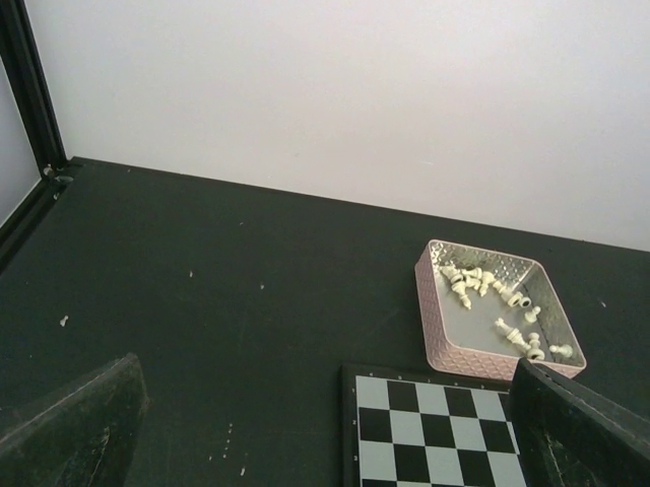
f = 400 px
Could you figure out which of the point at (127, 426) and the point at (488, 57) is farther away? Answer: the point at (488, 57)
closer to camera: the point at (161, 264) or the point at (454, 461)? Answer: The point at (454, 461) is in front.
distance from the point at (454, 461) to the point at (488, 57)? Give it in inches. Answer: I'd say 19 inches.
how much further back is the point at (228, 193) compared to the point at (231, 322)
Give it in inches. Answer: That's about 7 inches.
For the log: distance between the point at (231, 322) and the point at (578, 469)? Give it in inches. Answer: 16 inches or so.
